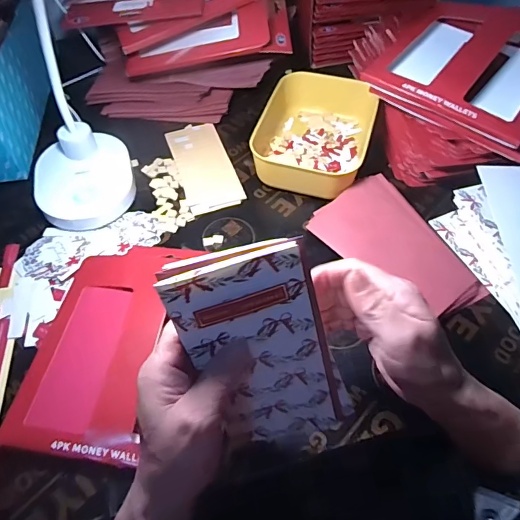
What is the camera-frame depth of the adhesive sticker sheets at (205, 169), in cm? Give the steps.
Edge pixels: (191, 125), (218, 210)
Real size across the view ≈ 11.9 cm
Size in pixels = √((218 - 191)² + (210 - 125)²) = 89 px
Focal length ≈ 430 px
Depth = focal length · real size / size in pixels = 430 · 11.9 / 89 = 57.5 cm
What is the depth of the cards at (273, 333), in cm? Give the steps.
Edge pixels: (227, 250), (286, 438)
Real size across the view ≈ 13.6 cm
Size in pixels = √((286 - 227)² + (438 - 250)²) = 197 px
Depth = focal length · real size / size in pixels = 430 · 13.6 / 197 = 29.7 cm
